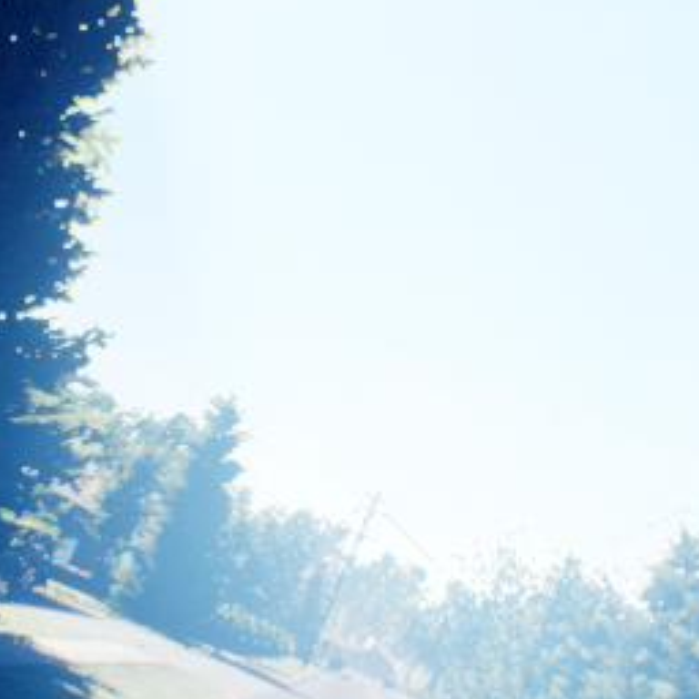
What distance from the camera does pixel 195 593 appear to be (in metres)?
35.3

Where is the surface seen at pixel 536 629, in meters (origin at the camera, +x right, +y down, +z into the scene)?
(12.75, 18.99, 56.29)

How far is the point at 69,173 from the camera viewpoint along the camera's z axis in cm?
1541

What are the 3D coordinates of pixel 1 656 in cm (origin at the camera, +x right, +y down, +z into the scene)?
(-436, 401, 1174)

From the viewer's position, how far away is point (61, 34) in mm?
15988

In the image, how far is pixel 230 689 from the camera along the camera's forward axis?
2115cm

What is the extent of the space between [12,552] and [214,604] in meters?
22.4

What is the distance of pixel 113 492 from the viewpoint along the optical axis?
4431 cm

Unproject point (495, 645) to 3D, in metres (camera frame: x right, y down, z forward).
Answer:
(12.69, 25.46, 71.69)

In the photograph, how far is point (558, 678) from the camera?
4464 cm

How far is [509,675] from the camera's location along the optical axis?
199 ft

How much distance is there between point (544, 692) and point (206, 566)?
24.4 m

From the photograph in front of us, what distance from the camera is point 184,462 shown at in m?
37.6

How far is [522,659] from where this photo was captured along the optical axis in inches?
2387
